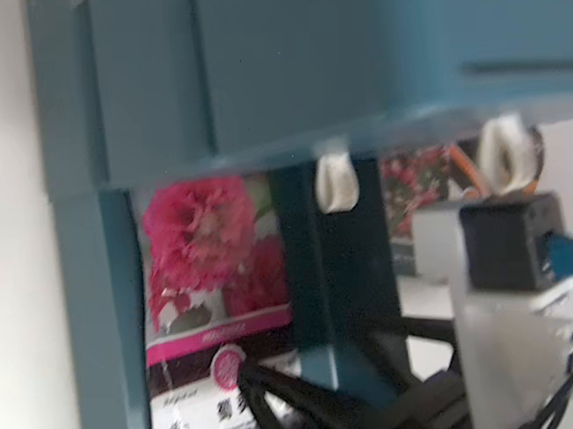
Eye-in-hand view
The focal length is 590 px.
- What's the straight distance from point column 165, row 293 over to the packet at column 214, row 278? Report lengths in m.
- 0.036 m
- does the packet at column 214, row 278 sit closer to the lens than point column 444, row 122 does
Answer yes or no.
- No
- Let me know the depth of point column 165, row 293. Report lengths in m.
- 0.336 m
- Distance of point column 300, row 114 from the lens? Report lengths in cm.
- 14.8 cm
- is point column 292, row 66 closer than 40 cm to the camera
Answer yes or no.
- Yes
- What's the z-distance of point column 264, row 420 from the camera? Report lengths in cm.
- 30.9 cm
